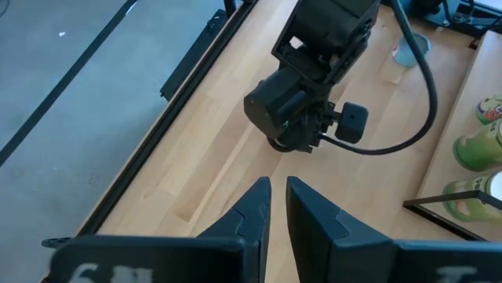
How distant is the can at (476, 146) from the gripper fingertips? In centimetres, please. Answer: Approx. 44.8 centimetres
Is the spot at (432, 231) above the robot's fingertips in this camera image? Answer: No
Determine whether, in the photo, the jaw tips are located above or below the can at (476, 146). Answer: Below
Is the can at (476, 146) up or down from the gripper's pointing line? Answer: Down
